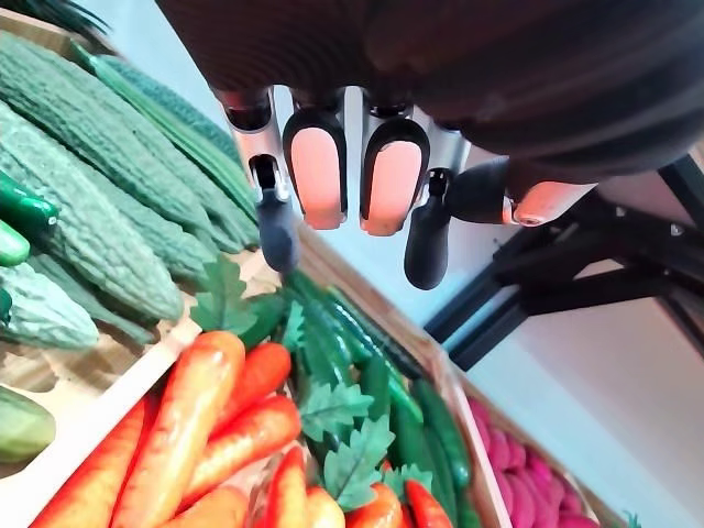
the point at (133, 213) distance from viewpoint = 25.9 centimetres
the point at (248, 217) depth = 39.4 centimetres
the point at (254, 138) farther than the point at (614, 150) by = 4.4 centimetres
depth to the point at (96, 218) = 19.8 centimetres
the point at (100, 469) observed depth = 15.7 centimetres
real distance the point at (96, 218) to the point at (100, 469) = 13.6 centimetres
dist the point at (154, 449) to the point at (248, 217) = 27.2 centimetres
